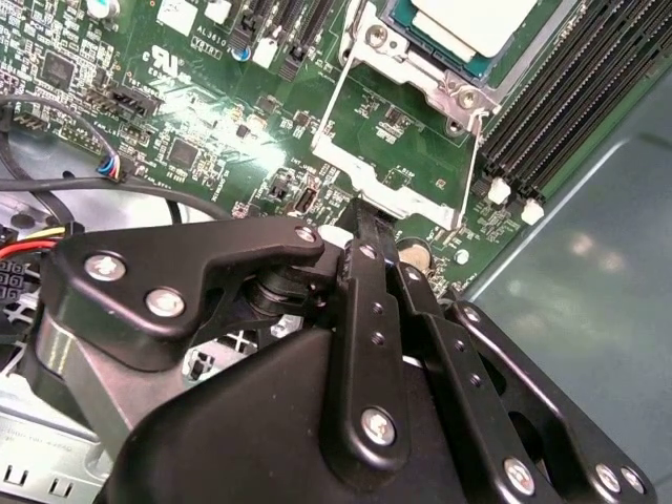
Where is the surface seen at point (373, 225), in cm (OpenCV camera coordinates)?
(1.4, -0.9, 15.0)

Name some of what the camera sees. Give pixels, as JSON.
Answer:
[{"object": "cpu cover", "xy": [383, 188]}]

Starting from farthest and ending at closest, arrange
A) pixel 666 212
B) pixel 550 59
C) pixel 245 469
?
pixel 550 59, pixel 666 212, pixel 245 469

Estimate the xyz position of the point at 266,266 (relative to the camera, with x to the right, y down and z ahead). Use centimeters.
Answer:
(-1.7, 0.4, 10.3)

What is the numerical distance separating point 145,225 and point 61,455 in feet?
0.371

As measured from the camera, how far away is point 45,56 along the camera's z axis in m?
0.169

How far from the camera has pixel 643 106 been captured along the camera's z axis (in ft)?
0.586

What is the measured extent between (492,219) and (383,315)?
13.9 cm

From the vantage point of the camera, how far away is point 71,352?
0.218 feet

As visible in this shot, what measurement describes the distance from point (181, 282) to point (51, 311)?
20 mm

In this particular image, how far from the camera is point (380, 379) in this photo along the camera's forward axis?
7.2 centimetres

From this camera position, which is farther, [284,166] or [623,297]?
[284,166]

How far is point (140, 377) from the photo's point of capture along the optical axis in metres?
0.066

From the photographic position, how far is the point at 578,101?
17.8cm

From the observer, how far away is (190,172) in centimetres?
19.6

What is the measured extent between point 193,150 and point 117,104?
3.6cm

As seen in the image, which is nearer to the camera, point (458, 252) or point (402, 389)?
point (402, 389)

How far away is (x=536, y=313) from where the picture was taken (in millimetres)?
183
